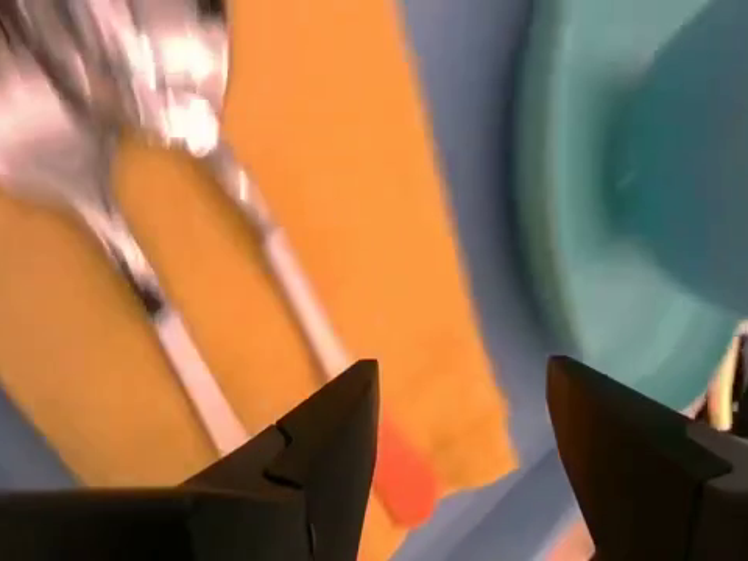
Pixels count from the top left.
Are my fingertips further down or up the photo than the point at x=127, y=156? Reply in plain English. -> In the photo, the fingertips appear further down.
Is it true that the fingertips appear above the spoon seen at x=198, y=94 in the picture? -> No.
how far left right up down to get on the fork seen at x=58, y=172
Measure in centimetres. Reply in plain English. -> The offset is 8.1 centimetres to the left and 4.3 centimetres up.
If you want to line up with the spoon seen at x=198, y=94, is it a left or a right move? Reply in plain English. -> That's left.
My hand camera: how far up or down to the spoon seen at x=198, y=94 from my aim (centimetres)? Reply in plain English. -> You need 5.7 centimetres up.
